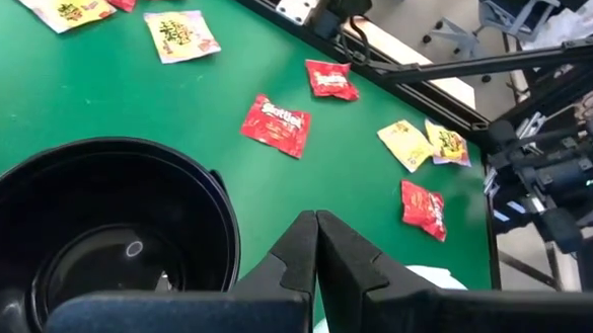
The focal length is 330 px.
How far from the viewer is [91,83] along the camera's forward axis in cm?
35.1

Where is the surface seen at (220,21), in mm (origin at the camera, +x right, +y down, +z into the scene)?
(-113, -215, 485)

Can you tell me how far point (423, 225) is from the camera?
0.44 m

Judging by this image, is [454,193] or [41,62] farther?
[454,193]

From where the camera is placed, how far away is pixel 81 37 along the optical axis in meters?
0.37

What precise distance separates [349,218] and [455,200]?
7.97 inches

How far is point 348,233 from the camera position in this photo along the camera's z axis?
0.09 m

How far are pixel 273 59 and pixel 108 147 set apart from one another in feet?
1.08

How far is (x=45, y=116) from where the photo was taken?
1.026ft

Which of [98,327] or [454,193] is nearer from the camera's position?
[98,327]

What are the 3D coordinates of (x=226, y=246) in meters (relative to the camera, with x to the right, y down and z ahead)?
(-0.047, 0.054, 0.219)

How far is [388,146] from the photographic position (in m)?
0.50

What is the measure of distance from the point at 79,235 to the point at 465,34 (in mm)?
3020

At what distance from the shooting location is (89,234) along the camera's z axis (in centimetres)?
27.2

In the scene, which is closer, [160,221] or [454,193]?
[160,221]

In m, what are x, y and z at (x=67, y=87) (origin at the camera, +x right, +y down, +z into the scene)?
(-0.241, -0.083, 0.337)

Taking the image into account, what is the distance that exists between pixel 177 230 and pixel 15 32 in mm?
289

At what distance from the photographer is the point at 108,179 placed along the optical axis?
0.763 feet

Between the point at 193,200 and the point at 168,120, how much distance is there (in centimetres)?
16.1

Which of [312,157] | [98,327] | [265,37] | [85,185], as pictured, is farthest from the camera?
[265,37]

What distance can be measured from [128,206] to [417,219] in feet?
1.12

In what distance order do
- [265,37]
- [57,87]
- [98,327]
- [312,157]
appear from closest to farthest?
[98,327]
[57,87]
[312,157]
[265,37]

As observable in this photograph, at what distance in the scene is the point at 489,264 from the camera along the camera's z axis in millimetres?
466
